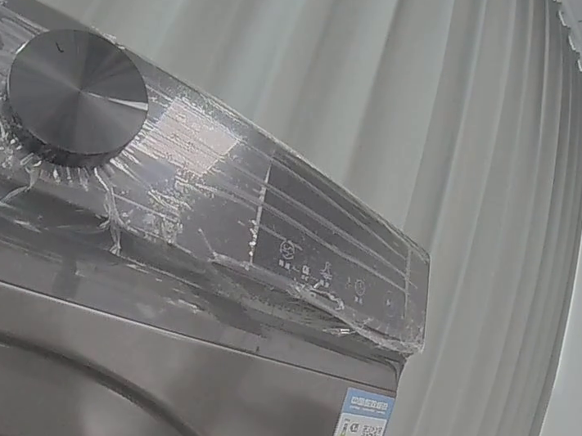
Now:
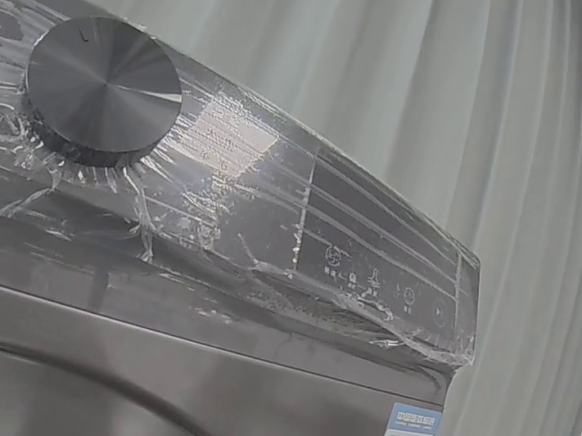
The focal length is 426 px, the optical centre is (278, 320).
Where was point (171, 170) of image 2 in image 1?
[137, 170]
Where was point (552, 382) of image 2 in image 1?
[511, 375]
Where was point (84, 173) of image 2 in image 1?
[59, 172]
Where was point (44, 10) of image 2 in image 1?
[23, 21]
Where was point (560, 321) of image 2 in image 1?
[518, 315]
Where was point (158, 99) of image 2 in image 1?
[127, 106]
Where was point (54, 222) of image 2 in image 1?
[30, 216]
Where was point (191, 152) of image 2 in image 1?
[155, 154]
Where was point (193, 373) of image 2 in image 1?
[157, 357]
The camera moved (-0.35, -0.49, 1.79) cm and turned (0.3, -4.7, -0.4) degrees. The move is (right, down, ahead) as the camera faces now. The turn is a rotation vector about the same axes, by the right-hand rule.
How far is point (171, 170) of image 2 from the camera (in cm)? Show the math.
Same point in image 1: (137, 170)
Lens distortion: too large to triangulate
Depth: about 16.5 cm
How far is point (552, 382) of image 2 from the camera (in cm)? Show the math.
Same point in image 1: (511, 375)
Lens distortion: too large to triangulate
Depth: about 151.4 cm
